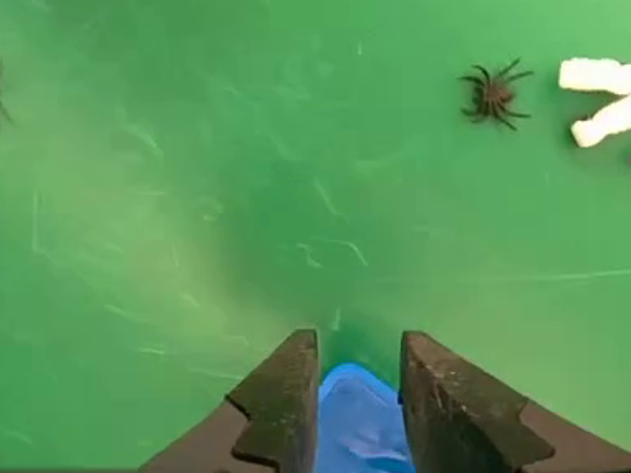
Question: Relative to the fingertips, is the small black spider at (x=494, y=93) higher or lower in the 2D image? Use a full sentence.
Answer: In the 2D image, the small black spider at (x=494, y=93) appears higher than the fingertips.

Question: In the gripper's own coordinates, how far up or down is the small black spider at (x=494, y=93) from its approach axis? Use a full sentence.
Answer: The up/down offset of the small black spider at (x=494, y=93) from the tool axis, in the end effector's frame, is 0.045 m up.

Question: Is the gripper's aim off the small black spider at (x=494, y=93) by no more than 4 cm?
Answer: no

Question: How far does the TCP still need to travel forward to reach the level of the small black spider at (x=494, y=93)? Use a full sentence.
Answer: Along the gripper's pointing direction, the small black spider at (x=494, y=93) lies ahead of the fingertips by 0.157 m.

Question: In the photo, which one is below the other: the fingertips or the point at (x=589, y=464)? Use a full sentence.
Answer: In the photo, the point at (x=589, y=464) is below the fingertips.

